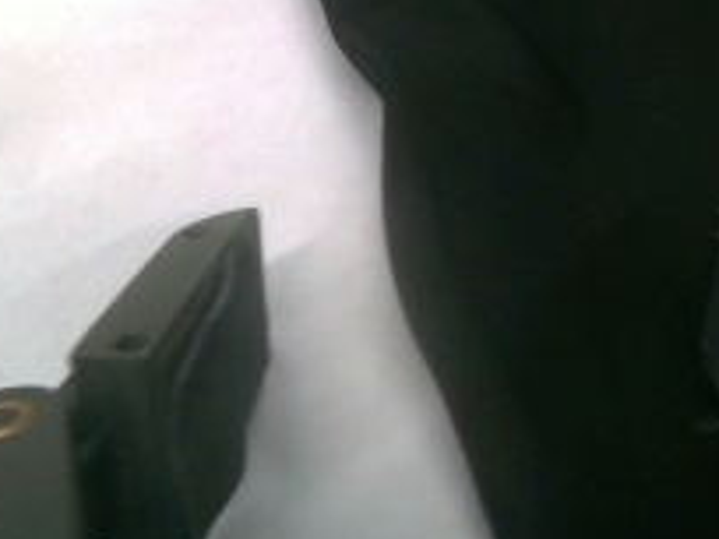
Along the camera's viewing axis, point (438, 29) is 11 centimeters out.
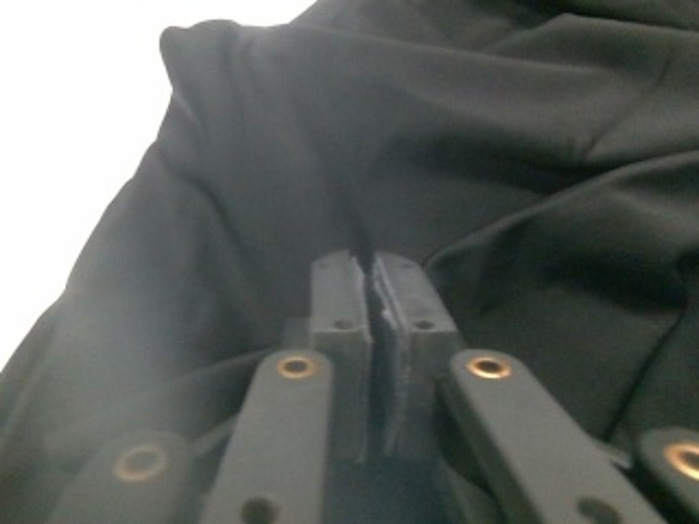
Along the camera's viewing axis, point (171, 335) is 14 centimeters out.
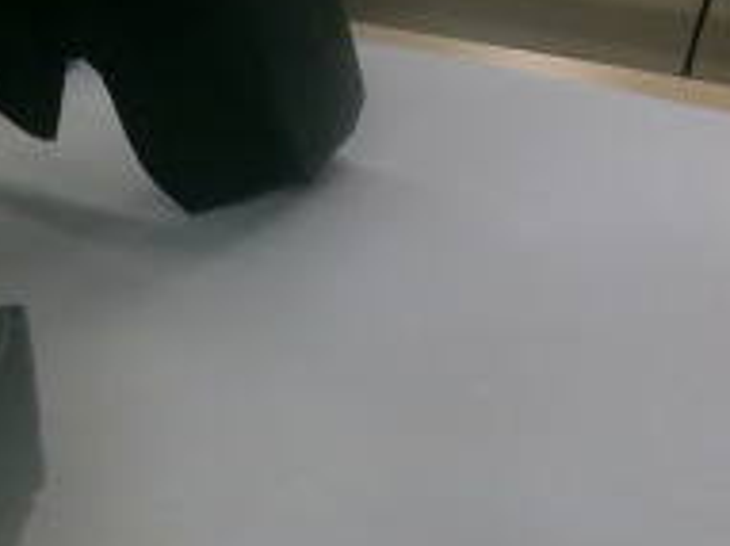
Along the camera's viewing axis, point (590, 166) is 38 centimeters out.
